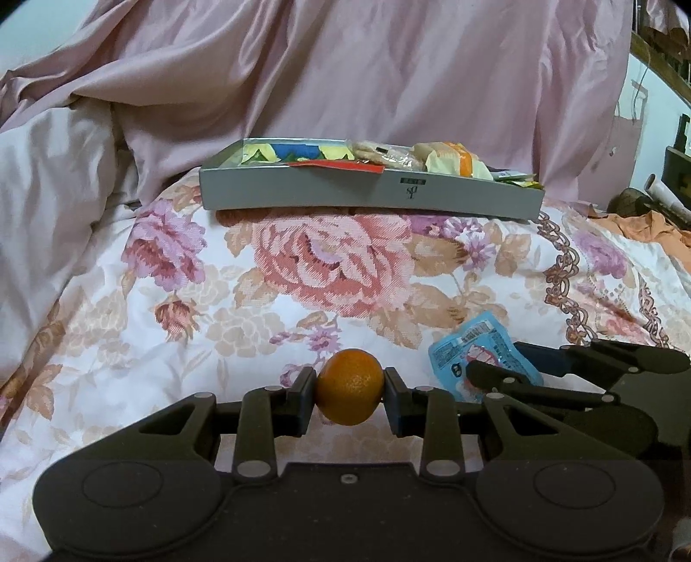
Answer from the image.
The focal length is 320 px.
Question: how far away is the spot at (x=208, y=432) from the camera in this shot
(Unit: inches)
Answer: 3.1 in

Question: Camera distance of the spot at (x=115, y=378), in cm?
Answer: 19.2 cm

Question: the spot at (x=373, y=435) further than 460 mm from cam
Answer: nope

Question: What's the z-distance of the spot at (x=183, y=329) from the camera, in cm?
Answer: 24.4 cm

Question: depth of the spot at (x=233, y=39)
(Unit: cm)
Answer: 30.0 cm

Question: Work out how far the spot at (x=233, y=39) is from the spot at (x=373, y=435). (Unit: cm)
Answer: 46.8 cm

